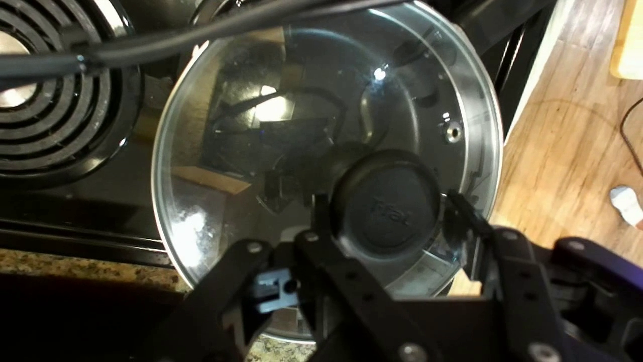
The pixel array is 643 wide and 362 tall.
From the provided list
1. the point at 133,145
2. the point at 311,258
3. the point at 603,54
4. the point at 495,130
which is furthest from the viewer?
the point at 603,54

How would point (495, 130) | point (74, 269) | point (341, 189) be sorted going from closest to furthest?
point (341, 189)
point (495, 130)
point (74, 269)

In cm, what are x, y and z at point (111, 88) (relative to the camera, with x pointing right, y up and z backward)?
(-16.1, 7.1, -28.1)

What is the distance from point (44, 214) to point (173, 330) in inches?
11.92

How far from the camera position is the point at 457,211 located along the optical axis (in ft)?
0.50

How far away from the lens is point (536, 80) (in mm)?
362

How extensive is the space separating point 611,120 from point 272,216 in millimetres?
1681

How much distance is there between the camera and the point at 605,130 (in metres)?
1.43

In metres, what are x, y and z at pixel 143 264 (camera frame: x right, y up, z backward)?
(-0.163, -0.075, -0.335)

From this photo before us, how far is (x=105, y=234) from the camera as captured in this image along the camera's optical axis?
0.32 meters

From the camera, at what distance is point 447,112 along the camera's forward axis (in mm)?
214

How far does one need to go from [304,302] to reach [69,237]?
290mm

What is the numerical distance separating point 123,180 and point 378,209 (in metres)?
0.24

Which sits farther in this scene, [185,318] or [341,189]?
[341,189]

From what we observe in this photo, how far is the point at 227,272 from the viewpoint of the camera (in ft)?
0.34

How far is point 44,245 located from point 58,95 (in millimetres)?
131

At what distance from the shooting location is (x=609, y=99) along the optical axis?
138.5 cm

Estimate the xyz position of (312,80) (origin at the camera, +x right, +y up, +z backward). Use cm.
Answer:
(-0.6, 5.3, -19.3)

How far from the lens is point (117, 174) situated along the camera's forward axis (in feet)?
1.01

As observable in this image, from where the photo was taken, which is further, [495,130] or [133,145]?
[133,145]

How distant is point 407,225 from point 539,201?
156.6 cm

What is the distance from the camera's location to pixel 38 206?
30.7 cm

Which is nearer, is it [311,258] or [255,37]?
[311,258]
